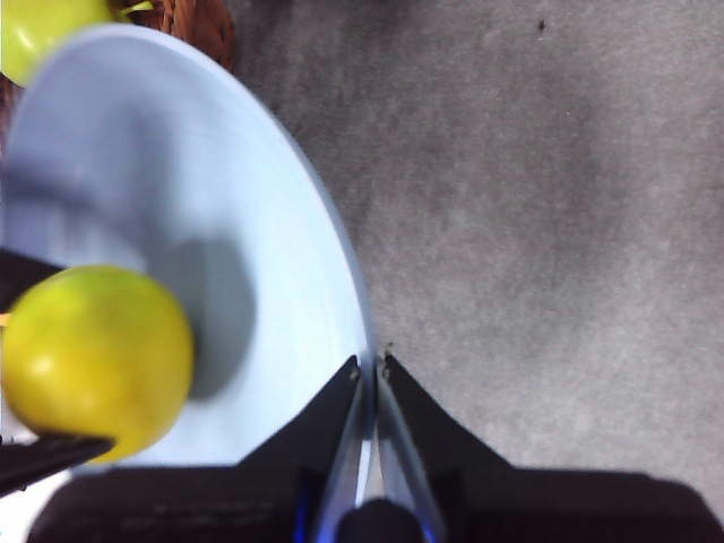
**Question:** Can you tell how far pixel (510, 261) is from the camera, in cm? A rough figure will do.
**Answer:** 23 centimetres from the camera.

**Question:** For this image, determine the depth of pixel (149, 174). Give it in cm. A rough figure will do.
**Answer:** 19 centimetres from the camera.

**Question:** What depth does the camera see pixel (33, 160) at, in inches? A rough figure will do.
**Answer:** Roughly 8 inches from the viewpoint.

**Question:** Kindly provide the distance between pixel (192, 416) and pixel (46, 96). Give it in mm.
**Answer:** approx 124 millimetres

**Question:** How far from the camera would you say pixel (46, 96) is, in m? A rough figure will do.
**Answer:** Close to 0.17 metres.

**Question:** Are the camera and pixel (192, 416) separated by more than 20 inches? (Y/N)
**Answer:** N

